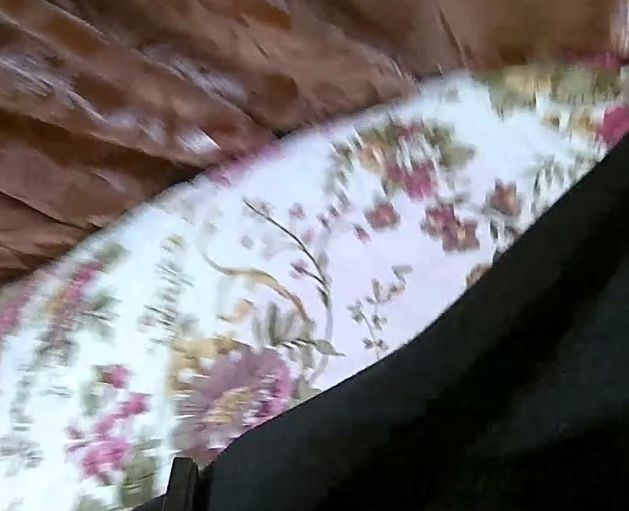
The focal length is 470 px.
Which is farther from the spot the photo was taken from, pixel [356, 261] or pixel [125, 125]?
It's pixel [125, 125].
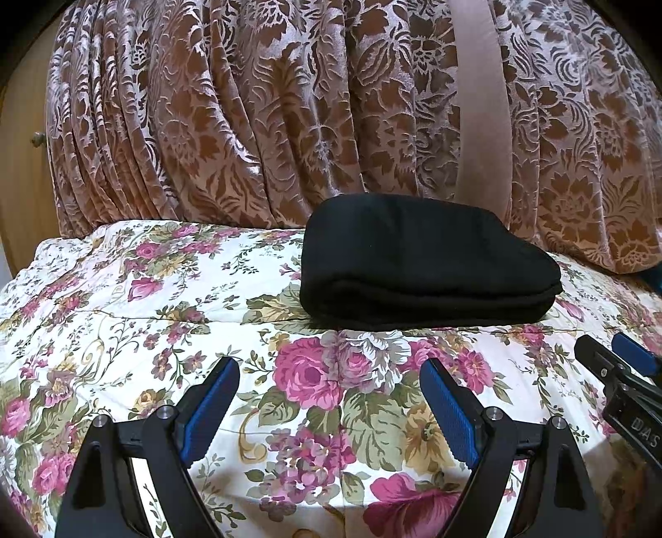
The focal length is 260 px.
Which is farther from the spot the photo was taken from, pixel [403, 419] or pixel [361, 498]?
It's pixel [403, 419].
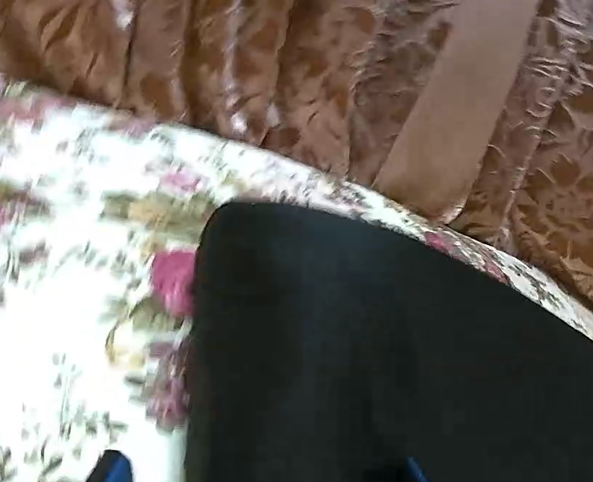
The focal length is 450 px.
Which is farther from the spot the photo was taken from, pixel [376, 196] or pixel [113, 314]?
It's pixel [376, 196].
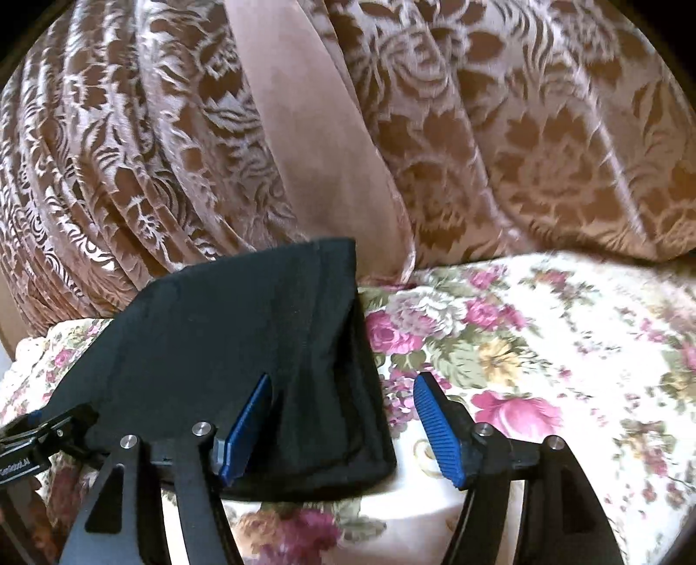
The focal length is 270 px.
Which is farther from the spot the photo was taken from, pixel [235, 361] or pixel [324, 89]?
It's pixel [324, 89].
